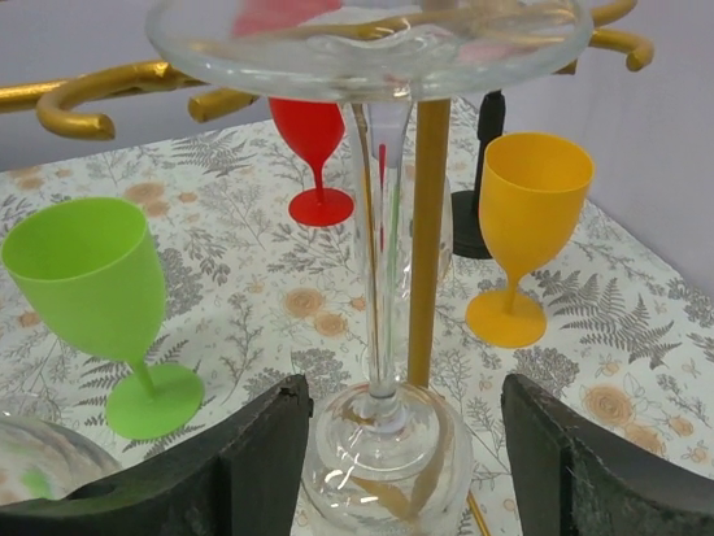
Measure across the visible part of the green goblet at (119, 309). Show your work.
Real span ≈ 18.2 cm
Edge pixels: (52, 207), (190, 418)
Span in pixels = √((190 - 52)² + (418 - 207)²) = 252 px
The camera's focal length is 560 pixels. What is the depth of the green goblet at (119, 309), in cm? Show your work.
Distance = focal length · real span / span in pixels = 560 · 18.2 / 252 = 40.4 cm
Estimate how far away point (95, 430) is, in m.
0.432
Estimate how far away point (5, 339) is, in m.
0.495
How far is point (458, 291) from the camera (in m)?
0.555
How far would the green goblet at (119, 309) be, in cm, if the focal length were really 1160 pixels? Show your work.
Distance = focal length · real span / span in pixels = 1160 · 18.2 / 252 = 83.8 cm
